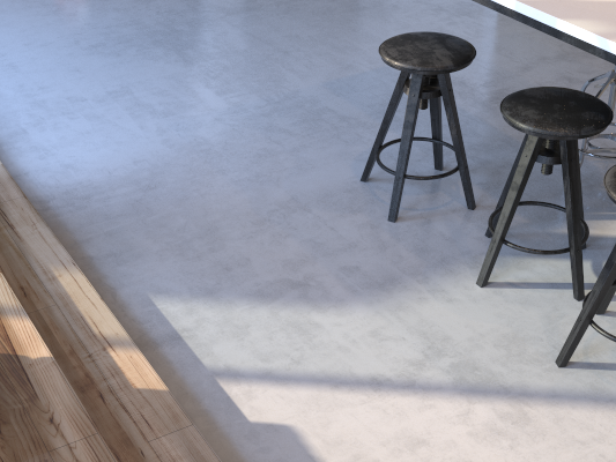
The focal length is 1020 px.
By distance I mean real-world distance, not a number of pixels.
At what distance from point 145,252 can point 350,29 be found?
2.38 m

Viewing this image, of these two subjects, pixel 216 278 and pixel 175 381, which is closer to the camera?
pixel 175 381

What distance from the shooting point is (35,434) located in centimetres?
270

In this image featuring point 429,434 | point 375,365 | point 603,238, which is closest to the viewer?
point 429,434

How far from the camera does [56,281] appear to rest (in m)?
3.48

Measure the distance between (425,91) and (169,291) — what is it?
3.98 feet

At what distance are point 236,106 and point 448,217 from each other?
52.6 inches

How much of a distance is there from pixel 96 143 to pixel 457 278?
5.93 feet

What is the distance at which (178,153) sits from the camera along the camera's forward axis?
177 inches

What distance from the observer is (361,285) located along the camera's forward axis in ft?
12.0

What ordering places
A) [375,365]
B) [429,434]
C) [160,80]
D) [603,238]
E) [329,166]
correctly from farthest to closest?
[160,80], [329,166], [603,238], [375,365], [429,434]

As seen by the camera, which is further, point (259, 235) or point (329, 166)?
point (329, 166)

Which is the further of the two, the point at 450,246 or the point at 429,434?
the point at 450,246

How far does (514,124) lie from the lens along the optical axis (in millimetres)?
3349

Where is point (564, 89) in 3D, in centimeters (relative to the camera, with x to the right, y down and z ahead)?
(86, -48, 354)

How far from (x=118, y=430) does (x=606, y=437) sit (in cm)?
140

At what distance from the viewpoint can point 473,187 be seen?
4.23m

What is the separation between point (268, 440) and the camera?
2987mm

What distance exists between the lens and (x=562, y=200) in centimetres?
415

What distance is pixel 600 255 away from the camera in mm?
3819

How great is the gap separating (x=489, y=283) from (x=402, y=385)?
0.65 meters

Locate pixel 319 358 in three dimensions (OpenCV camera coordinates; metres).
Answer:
(0.04, 0.41, 3.30)

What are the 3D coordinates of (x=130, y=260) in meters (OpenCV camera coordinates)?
(-0.66, 0.11, 3.77)
